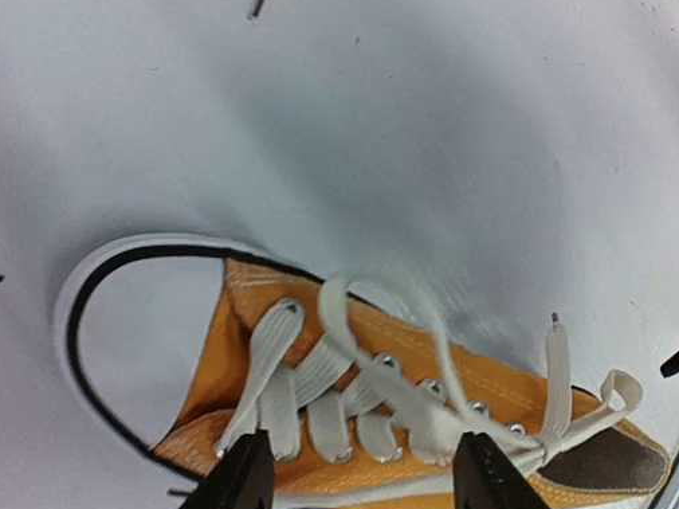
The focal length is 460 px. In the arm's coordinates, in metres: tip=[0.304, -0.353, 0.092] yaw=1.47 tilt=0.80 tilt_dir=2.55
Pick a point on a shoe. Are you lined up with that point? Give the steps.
Shoe: at (197, 343)
Spot straight below the gripper: (320, 423)
Offset right in the picture ≈ -0.036 m
Offset up in the picture ≈ 0.024 m
Picture right, in the arm's axes = (cos(yaw), sin(yaw)) = (cos(1.47), sin(1.47)) = (0.101, 0.995)
Picture up, in the arm's axes = (-sin(yaw), cos(yaw)) = (-0.995, 0.101)
Move = offset right × picture right + offset up × picture up = -0.036 × (0.101, 0.995) + 0.024 × (-0.995, 0.101) = (-0.028, -0.033) m
Target = tip + move = (0.304, -0.353) + (-0.028, -0.033) = (0.276, -0.386) m
Distance to move = √((-0.028)² + (-0.033)²) = 0.043 m
Lined up (within 0.02 m)? 0.043 ≥ 0.02, so no
